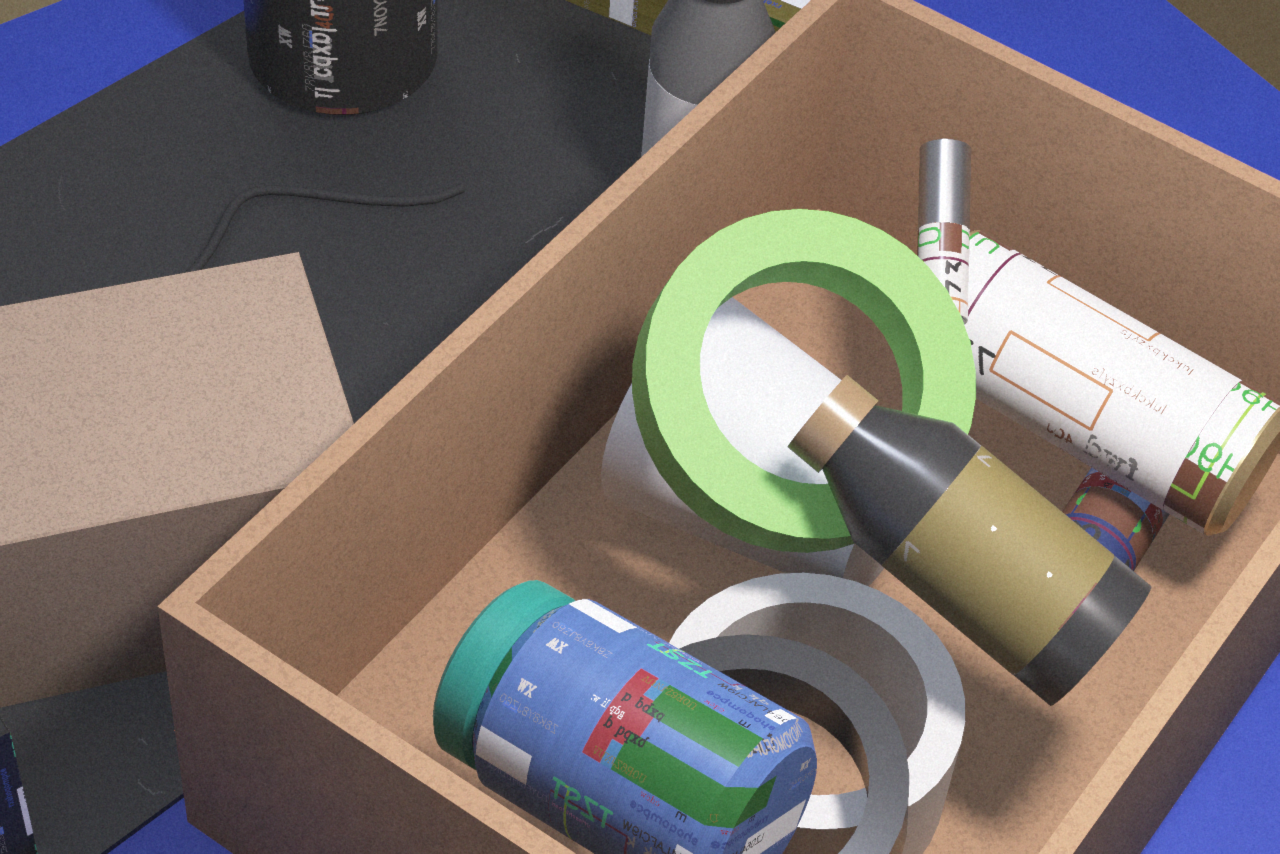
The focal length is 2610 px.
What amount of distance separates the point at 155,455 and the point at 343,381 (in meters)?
0.151

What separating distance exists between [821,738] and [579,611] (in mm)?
159

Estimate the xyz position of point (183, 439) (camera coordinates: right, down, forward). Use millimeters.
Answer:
(-150, 4, 858)

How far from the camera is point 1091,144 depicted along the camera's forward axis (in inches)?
37.56

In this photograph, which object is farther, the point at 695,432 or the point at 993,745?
the point at 993,745

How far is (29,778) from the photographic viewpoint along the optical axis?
34.34 inches

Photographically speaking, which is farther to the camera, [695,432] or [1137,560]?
[1137,560]

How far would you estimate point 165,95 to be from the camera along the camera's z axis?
1092 mm

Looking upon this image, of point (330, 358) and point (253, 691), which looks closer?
point (253, 691)

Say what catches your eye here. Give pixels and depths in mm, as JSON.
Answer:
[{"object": "can", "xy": [1115, 391], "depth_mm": 902}]

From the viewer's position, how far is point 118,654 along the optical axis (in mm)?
887

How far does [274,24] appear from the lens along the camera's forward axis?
105.5 cm

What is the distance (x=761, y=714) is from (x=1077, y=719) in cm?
20.4

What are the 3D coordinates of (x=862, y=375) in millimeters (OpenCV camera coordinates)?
(86, -20, 1008)

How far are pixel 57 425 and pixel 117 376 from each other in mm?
28

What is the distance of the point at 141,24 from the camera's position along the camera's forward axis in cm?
112.4

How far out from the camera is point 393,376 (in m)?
0.998

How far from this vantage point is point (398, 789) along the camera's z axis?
0.752 meters
